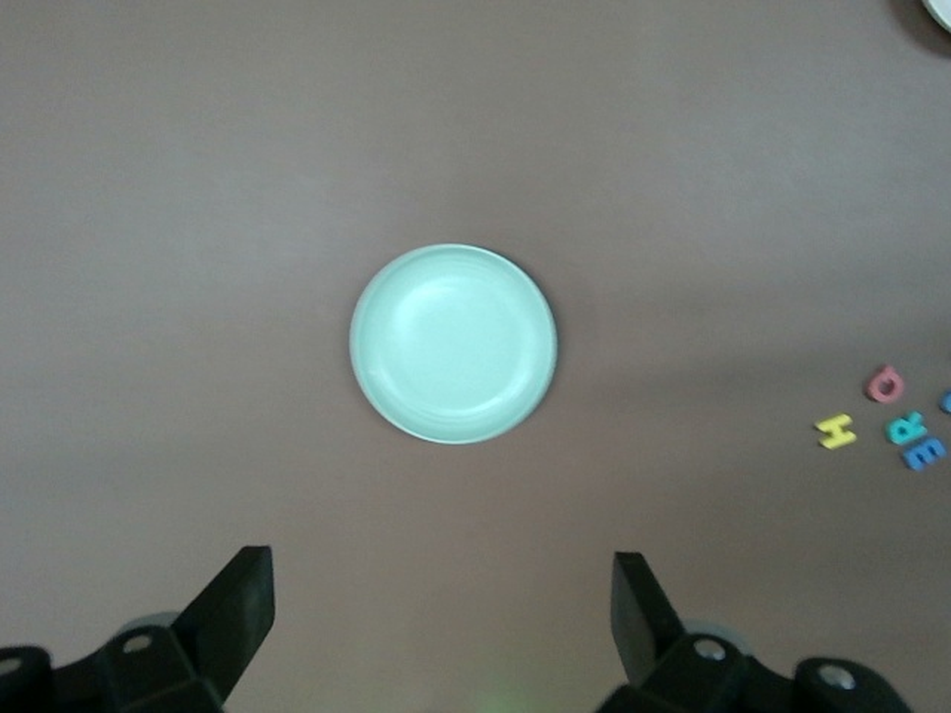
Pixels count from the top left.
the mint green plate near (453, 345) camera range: 0.591 m.
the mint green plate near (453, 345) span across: 0.205 m.
